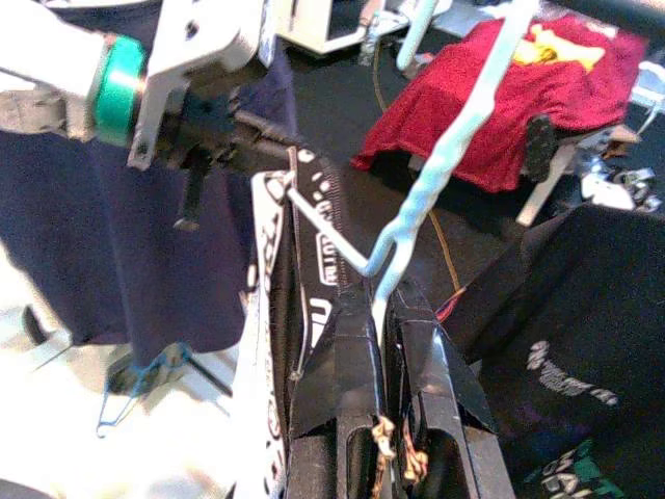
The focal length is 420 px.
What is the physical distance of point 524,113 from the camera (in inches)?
44.97

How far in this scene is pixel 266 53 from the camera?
0.652 feet

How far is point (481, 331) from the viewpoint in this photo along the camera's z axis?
431mm

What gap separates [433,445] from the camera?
0.062 m

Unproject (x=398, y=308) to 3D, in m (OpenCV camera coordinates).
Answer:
(0.013, 0.012, 0.080)

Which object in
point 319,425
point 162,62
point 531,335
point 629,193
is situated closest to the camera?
point 319,425

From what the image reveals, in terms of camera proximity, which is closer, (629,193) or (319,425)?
(319,425)

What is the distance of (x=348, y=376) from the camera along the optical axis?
0.220 ft

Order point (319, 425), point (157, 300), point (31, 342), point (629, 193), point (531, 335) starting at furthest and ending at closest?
1. point (629, 193)
2. point (31, 342)
3. point (157, 300)
4. point (531, 335)
5. point (319, 425)

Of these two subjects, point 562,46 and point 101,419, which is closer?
point 101,419

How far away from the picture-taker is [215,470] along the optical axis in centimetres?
83.1

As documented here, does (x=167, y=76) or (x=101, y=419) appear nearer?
(x=167, y=76)

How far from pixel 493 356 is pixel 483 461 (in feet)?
1.385

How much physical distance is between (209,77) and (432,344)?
0.182m

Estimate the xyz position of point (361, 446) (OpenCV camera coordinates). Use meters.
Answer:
(0.004, 0.030, 0.062)

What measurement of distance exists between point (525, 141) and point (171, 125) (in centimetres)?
106.3

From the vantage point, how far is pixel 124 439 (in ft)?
2.768

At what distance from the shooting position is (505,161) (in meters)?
1.177

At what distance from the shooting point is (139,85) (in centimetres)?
22.8

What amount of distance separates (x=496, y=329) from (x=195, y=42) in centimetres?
37.4

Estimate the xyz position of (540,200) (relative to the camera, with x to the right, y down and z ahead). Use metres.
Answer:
(0.691, -0.149, 1.379)

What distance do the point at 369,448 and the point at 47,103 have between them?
0.818ft

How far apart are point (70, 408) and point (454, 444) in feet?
3.383
